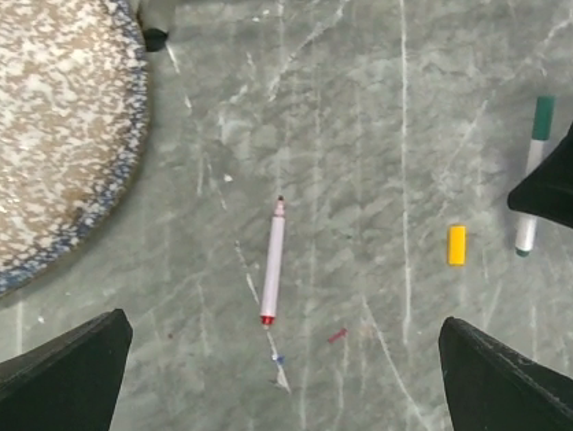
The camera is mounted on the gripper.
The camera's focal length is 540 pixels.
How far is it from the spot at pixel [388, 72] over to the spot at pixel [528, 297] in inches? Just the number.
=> 8.6
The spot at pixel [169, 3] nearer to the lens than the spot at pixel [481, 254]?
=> yes
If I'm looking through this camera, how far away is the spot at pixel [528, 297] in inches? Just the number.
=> 17.3
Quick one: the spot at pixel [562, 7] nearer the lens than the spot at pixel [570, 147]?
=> no
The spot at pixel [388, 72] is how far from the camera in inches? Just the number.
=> 17.1
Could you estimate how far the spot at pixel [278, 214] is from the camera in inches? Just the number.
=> 14.4
